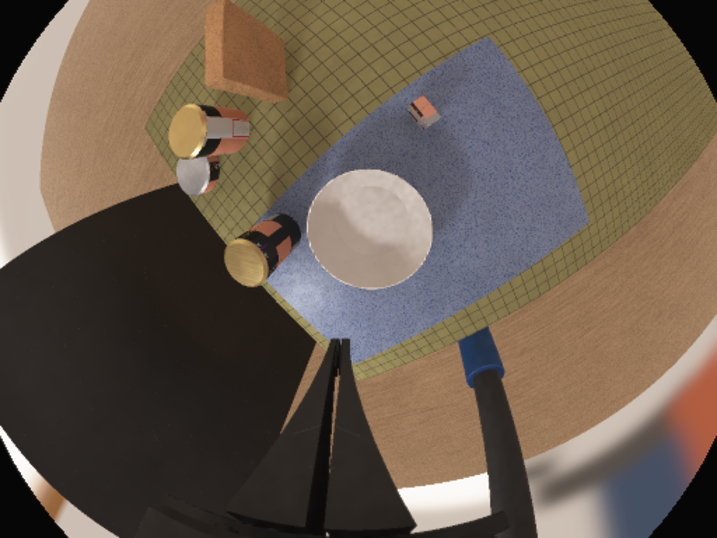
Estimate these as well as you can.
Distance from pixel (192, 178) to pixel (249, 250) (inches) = 8.1 inches
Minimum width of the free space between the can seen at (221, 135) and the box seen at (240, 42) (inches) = 1.8 inches
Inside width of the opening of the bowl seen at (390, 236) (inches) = 6.2 inches
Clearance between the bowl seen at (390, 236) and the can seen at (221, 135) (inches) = 6.1 inches
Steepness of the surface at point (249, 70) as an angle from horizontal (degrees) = 90 degrees
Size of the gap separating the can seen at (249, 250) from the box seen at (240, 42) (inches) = 6.8 inches
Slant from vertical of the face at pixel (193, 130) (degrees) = 89 degrees
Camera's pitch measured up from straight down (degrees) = 29 degrees
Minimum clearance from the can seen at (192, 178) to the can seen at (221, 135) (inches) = 0.5 inches
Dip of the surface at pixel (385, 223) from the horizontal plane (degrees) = 0 degrees
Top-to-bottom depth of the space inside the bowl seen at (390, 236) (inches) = 2.0 inches
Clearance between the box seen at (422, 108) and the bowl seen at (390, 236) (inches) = 2.7 inches
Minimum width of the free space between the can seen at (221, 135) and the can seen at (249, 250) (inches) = 4.8 inches
